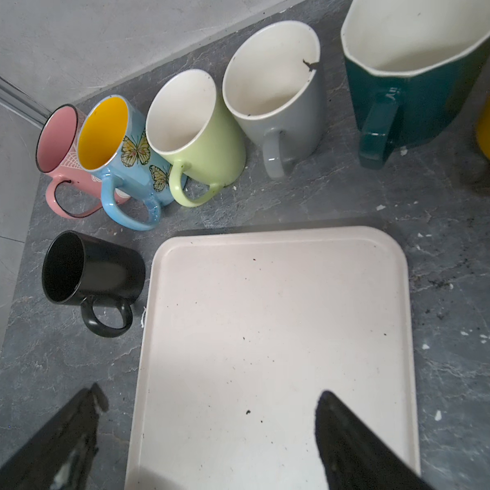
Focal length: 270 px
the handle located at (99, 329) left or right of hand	left
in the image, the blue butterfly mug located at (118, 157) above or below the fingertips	above
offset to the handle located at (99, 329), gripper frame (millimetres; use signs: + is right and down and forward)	-114, 126, 172
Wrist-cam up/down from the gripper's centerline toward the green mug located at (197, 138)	up
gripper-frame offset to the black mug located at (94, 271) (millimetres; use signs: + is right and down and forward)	-121, 74, 200
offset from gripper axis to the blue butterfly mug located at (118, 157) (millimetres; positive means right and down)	-86, -36
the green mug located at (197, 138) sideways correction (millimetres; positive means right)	-5
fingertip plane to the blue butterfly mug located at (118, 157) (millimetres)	229
